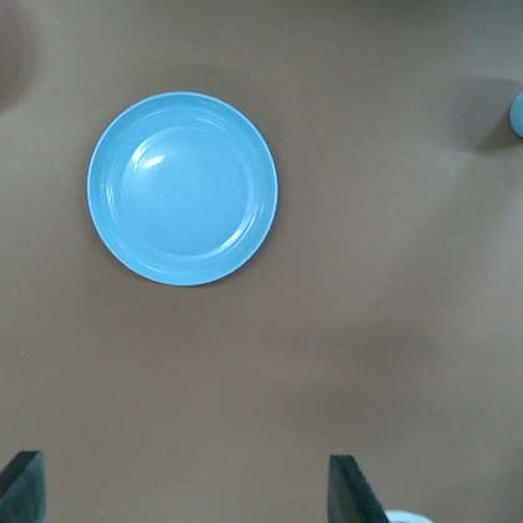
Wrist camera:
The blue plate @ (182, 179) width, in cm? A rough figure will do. Approximately 20 cm.
